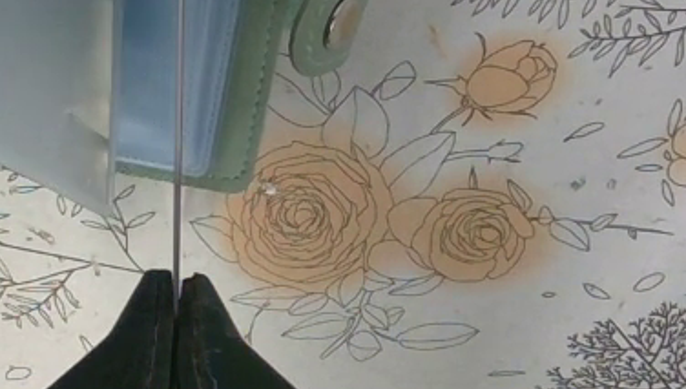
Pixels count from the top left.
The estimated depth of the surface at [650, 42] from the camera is 7.3 inches.
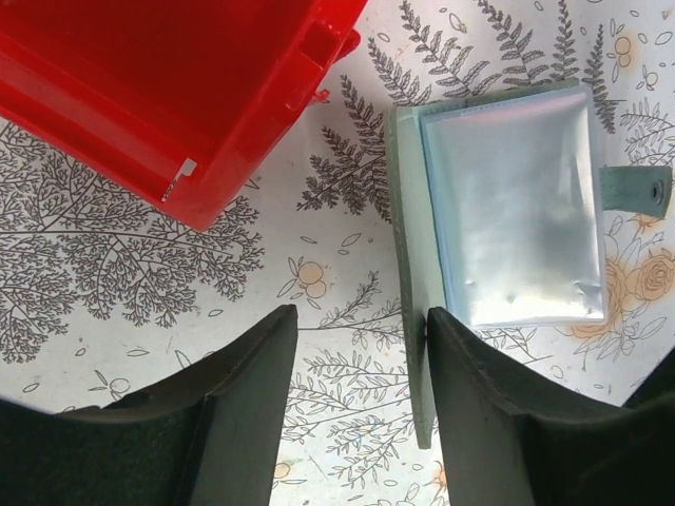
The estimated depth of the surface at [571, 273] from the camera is 6.9 inches.
